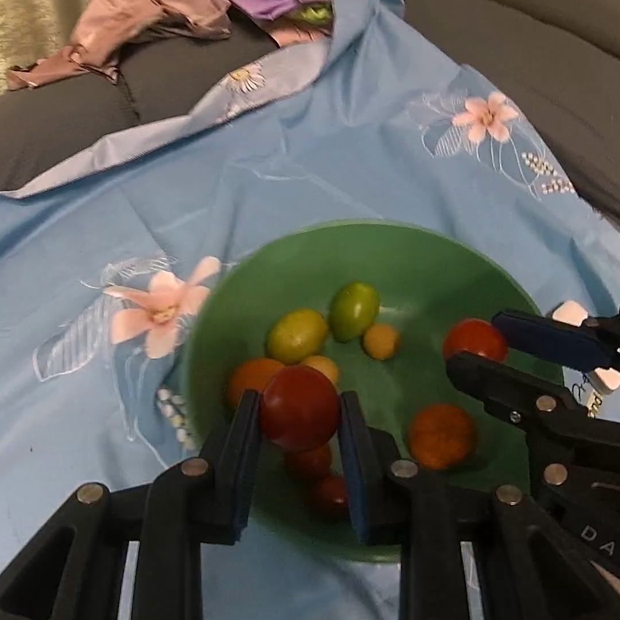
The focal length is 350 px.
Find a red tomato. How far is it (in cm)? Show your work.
Position in the image: (301, 405)
Edge pixels: (300, 364), (300, 451)
Apparent size = 451 - 364 = 87 px
Physical size: about 2.8 cm
Distance = focal length * physical size / apparent size = 350 * 2.8 / 87 = 11.3 cm
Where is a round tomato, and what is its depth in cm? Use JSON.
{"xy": [326, 498], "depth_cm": 17.0}
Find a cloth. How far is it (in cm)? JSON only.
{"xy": [9, 379], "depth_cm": 20.8}
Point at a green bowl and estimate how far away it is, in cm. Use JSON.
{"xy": [431, 282], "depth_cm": 24.2}
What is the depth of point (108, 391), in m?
0.230
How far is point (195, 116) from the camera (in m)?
0.422
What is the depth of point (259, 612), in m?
0.139
